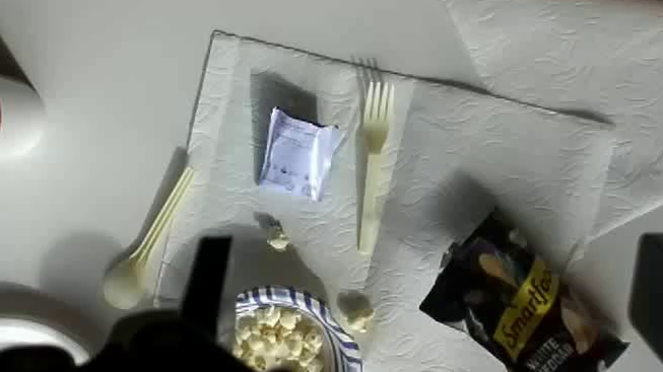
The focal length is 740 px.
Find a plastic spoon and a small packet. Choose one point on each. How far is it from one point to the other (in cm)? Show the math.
Plastic spoon: at (136, 264), depth ≈ 66.9 cm
Small packet: at (296, 157), depth ≈ 64.5 cm
Difference across the image ≈ 17.3 cm
Depth difference = 66.9 − 64.5 = 2.4 cm
Straight-line distance = √(difference across the image² + depth difference²) = √(17.3² + 2.4²) = 17.5 cm
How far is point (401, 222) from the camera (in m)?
0.658
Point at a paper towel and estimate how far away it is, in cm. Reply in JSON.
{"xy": [455, 150], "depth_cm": 65.1}
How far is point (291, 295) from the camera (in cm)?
62.4
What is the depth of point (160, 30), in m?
0.659
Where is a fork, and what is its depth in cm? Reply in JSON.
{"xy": [371, 172], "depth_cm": 65.3}
